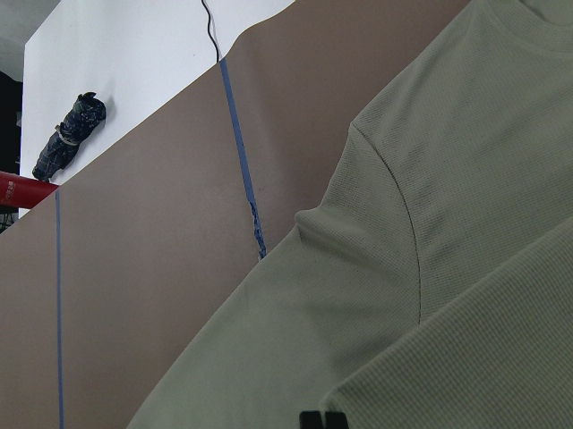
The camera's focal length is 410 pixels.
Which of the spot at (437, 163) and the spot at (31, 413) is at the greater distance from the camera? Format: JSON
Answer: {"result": "spot at (31, 413)"}
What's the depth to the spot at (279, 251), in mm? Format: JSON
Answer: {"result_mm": 408}
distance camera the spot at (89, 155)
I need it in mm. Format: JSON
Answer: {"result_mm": 881}
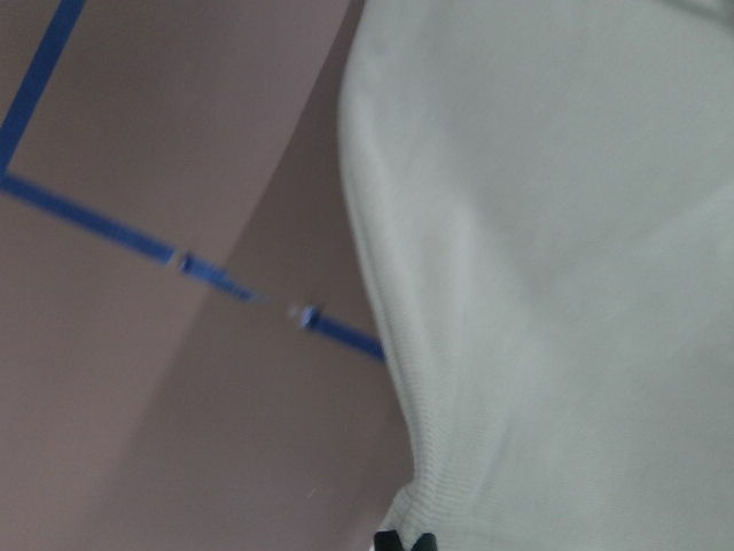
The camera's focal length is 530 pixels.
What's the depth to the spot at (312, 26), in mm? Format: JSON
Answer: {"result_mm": 277}
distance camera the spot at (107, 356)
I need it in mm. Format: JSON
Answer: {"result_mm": 275}
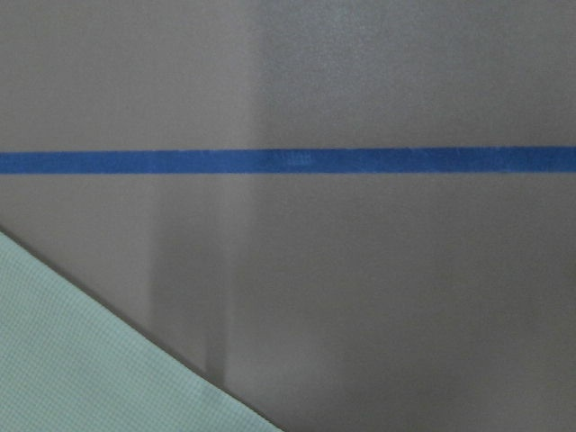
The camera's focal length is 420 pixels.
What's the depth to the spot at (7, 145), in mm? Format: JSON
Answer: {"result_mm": 188}
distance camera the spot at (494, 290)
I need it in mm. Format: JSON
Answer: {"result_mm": 162}
